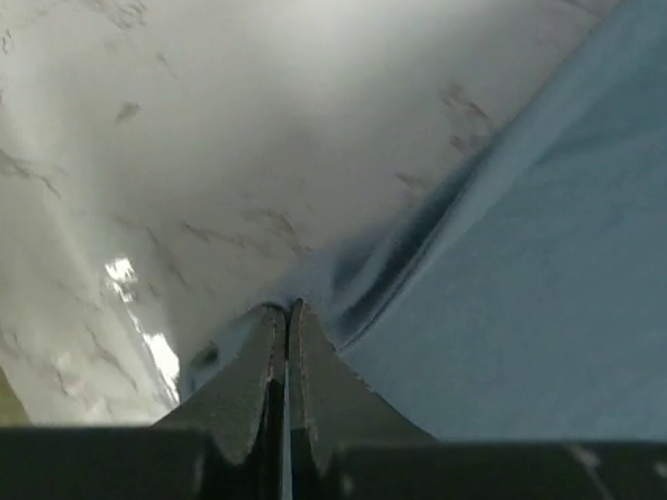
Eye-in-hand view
(1) Let me know the depth of pixel (188, 135). In centimeters, please. Reply in plain English.
Solution: Pixel (188, 135) sits 26.7cm from the camera.
(2) Can you tell how far pixel (556, 305) is from the camera? In centimeters, please. Reply in plain English.
Solution: Pixel (556, 305) is at a depth of 30.5cm.
(3) depth of pixel (488, 141)
In centimeters, please. Reply in plain English.
Solution: Along the camera's viewing axis, pixel (488, 141) is 30.2cm out.
(4) Guess how far pixel (278, 266) is from the lens. In centimeters, please. Reply in plain English.
Solution: The depth at pixel (278, 266) is 28.7cm.
(5) Measure how far pixel (647, 47) and pixel (556, 305) are from each other. In centimeters, please. Reply in plain English.
Solution: In the real scene, pixel (647, 47) and pixel (556, 305) are separated by 12.9cm, point to point.
(6) Give me the direct distance from pixel (488, 141) to pixel (188, 135). In centimeters, please. Reply in plain English.
Solution: Between pixel (488, 141) and pixel (188, 135), the distance is 14.3cm.
(7) the depth at pixel (647, 47)? In centimeters, please. Reply in plain English.
Solution: Looking through the camera, pixel (647, 47) is about 29.6cm away.
